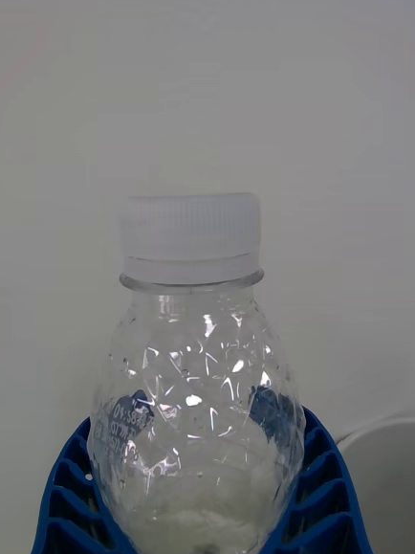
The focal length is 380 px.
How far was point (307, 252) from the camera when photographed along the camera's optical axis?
24.5 centimetres

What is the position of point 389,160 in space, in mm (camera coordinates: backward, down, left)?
(-258, -79, -124)

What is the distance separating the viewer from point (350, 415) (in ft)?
1.01

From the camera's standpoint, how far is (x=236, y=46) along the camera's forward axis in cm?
19.4

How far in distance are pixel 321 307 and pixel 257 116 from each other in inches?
5.23

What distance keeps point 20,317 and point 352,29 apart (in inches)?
9.59

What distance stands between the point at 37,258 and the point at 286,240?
0.14 m

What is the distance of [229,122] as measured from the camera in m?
0.20

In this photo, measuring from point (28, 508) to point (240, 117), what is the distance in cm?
25.2

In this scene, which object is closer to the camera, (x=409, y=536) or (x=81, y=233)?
(x=81, y=233)

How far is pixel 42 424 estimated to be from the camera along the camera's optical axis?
200 mm

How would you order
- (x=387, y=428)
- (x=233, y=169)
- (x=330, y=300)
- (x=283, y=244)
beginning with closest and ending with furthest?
(x=233, y=169) < (x=283, y=244) < (x=330, y=300) < (x=387, y=428)

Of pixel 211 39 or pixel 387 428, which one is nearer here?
pixel 211 39

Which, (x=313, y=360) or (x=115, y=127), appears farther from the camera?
(x=313, y=360)

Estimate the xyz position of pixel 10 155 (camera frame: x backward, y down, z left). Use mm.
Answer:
(-164, -53, 87)

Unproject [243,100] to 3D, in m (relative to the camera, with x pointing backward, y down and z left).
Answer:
(-0.203, -0.094, -0.019)

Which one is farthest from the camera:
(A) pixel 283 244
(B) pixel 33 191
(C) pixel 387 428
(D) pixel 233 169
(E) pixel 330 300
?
(C) pixel 387 428

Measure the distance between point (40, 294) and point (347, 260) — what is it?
0.20 metres

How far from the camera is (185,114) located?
191mm

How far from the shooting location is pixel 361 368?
29.8 cm

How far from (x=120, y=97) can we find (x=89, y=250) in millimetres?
73

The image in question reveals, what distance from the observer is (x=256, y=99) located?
0.21m

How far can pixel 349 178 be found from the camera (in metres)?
0.25
